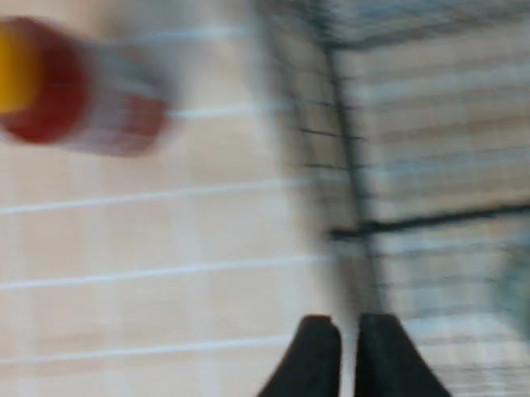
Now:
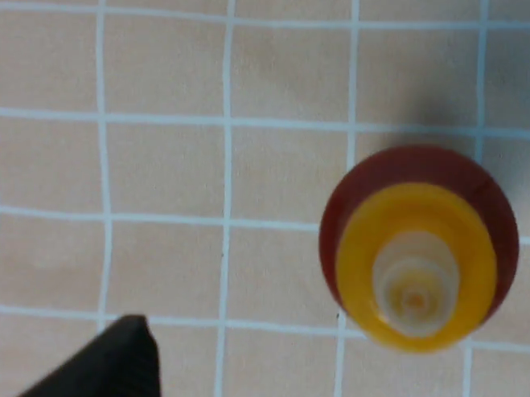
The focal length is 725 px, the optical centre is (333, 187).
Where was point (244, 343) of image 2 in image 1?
[22, 223]
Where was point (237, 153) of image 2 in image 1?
hidden
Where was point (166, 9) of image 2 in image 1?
out of view
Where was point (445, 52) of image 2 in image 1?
out of view
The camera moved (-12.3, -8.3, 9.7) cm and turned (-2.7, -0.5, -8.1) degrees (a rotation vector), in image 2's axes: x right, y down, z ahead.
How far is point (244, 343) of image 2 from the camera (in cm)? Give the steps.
Match in image 1: (22, 223)
Lens distortion: small
With the camera's turn undone = (22, 223) rotated by (2.7, 0.5, 8.1) degrees = (30, 145)
Disparity in x = 30 − 244 = -214 px
Pixels from centre = 30 − 333 = -303 px
Depth = (focal length × move right − pixels from centre × move ahead) ÷ disparity = (725 × (-12.3) − (-303) × 9.7) ÷ (-214) = (-8917.5 − (-2939.1)) ÷ (-214) = -5978.4 ÷ (-214) = 27.9 cm
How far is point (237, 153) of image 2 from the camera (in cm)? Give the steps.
Match in image 1: hidden, so can't triangulate
Estimated depth ≈ 28.4 cm
